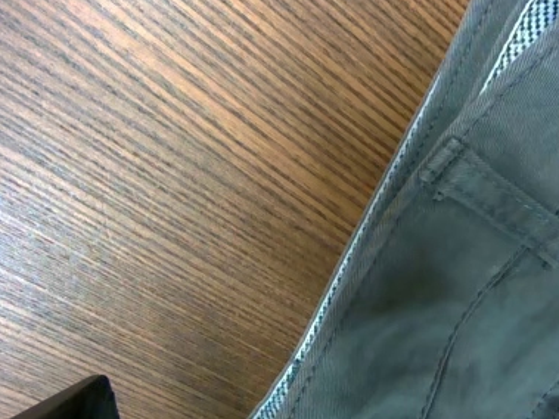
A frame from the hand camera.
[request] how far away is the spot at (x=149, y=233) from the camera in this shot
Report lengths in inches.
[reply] I'd estimate 5.5 in.
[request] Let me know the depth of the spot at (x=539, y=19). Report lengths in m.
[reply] The camera is 0.118 m from the spot at (x=539, y=19).
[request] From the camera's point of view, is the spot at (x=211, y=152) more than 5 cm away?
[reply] Yes.
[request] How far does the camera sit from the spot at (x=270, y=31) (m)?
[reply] About 0.124 m from the camera.
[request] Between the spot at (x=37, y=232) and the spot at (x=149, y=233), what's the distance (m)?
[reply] roughly 0.030 m
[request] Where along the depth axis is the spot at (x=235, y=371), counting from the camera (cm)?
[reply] The camera is 15.2 cm from the spot at (x=235, y=371).
